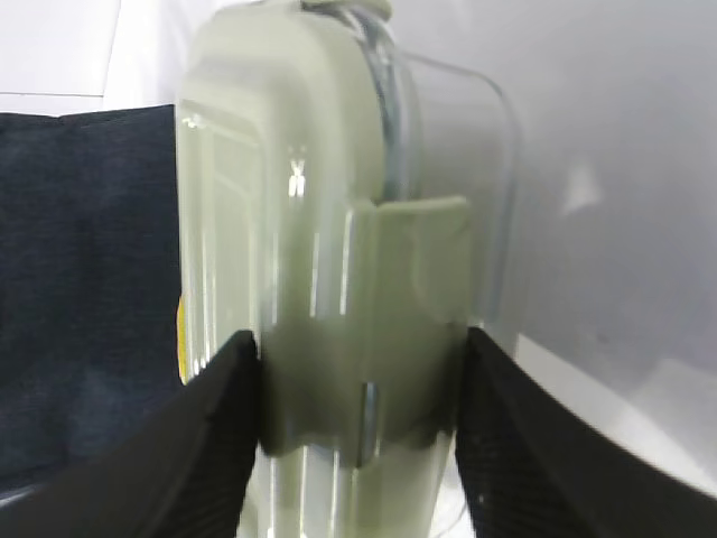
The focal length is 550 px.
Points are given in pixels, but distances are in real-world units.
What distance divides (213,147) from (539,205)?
76mm

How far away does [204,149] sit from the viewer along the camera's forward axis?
136 millimetres

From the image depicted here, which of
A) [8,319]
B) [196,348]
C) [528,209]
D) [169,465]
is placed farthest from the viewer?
[8,319]

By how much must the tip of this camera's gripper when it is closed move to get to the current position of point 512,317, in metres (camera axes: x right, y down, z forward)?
(0.038, -0.009, 0.013)

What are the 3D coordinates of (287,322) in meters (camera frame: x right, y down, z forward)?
(-0.013, 0.013, 0.099)

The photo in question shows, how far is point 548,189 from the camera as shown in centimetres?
12.0

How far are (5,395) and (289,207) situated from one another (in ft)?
0.90

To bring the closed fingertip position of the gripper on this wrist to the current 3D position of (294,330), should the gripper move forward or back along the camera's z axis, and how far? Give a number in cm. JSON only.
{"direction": "back", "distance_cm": 2.2}

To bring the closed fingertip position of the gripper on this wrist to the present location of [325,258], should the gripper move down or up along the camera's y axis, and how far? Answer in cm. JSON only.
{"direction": "up", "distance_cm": 2.4}

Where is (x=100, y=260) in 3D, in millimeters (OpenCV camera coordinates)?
(-153, 7, 326)

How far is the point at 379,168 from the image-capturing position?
0.09 metres

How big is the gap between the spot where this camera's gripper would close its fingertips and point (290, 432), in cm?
2.2

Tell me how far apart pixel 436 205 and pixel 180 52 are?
0.35m

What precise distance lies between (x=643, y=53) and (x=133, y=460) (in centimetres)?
10.5

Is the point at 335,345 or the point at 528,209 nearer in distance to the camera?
the point at 335,345

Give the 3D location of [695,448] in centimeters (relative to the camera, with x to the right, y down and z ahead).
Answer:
(6.0, 3.6, 10.0)

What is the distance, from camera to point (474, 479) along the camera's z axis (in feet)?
0.33

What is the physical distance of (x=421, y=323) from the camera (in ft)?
0.31

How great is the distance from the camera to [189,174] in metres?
0.15

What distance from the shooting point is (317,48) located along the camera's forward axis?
92mm

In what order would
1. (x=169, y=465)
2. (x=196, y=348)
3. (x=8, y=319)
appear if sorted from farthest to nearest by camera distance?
(x=8, y=319), (x=196, y=348), (x=169, y=465)

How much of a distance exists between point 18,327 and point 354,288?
274mm

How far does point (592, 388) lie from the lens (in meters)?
0.12

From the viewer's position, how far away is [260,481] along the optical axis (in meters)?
0.12

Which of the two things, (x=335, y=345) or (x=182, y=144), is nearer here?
(x=335, y=345)

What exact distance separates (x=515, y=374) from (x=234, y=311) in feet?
0.23

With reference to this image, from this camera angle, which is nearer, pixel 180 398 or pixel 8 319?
pixel 180 398
